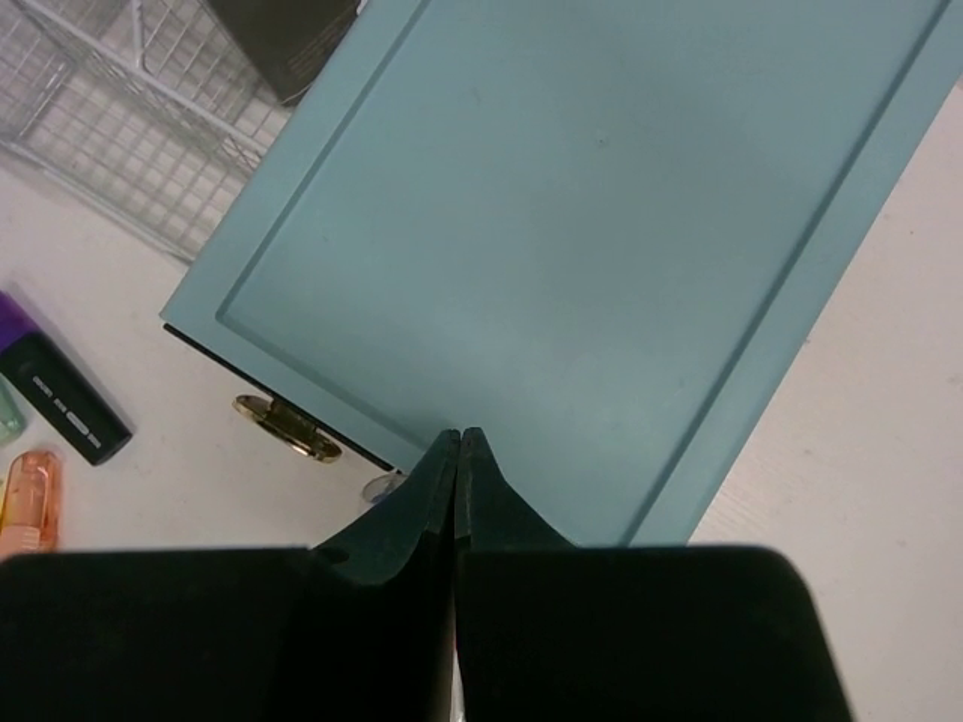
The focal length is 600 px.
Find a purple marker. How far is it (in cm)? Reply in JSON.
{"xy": [35, 367], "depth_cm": 29.8}
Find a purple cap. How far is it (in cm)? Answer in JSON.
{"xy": [15, 322], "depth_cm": 30.3}
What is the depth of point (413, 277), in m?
0.171
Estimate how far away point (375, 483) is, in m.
0.308
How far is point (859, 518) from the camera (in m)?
0.314
